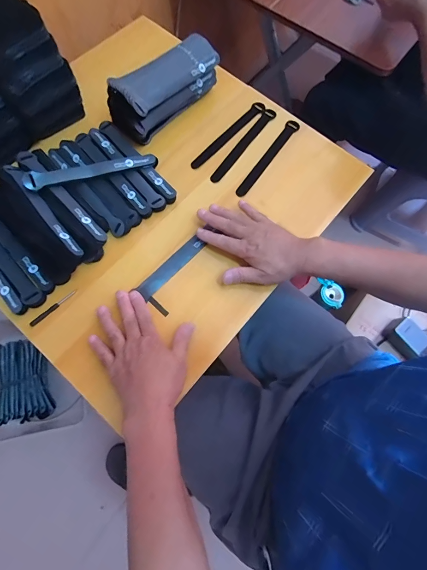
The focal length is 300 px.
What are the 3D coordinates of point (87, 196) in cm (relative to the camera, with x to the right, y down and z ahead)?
(-20.1, -14.2, 47.9)

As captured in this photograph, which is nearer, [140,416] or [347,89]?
[140,416]

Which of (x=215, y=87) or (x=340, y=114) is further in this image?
(x=340, y=114)

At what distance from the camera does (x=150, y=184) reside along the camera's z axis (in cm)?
49.7

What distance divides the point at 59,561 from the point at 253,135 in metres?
1.130

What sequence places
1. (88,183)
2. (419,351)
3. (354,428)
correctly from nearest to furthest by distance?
1. (354,428)
2. (88,183)
3. (419,351)

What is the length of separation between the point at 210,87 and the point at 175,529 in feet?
2.177

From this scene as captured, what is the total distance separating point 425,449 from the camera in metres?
0.246

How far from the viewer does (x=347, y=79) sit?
2.172ft

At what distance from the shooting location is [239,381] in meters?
0.575

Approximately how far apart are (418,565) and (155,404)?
260 mm

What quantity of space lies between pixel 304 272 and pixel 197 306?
18.6 centimetres

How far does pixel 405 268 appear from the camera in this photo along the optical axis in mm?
383

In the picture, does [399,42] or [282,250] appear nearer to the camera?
[282,250]

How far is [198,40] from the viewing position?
0.509m

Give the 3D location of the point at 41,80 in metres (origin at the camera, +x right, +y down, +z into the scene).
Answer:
(-0.259, -0.309, 0.448)

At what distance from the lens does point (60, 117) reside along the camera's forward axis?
50.8cm

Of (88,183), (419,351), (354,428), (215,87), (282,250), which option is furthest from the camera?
(419,351)

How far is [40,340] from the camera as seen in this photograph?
42.6cm

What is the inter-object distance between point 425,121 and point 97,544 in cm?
133.1

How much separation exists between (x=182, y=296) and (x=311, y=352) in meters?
0.267

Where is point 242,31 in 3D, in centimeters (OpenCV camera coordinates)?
(9.0, -78.3, 91.1)

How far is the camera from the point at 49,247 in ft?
1.332
